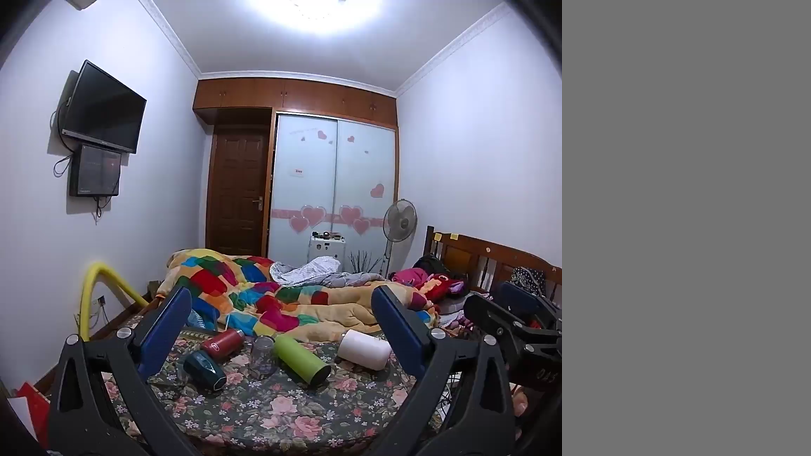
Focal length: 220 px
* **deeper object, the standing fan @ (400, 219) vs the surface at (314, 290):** the standing fan @ (400, 219)
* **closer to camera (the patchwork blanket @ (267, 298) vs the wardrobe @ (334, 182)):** the patchwork blanket
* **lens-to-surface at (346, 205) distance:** 2.4 m
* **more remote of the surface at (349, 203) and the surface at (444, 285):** the surface at (349, 203)
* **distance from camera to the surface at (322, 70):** 2.0 m
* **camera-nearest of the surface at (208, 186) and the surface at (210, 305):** the surface at (210, 305)
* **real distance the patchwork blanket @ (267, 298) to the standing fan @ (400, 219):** 1.6 m
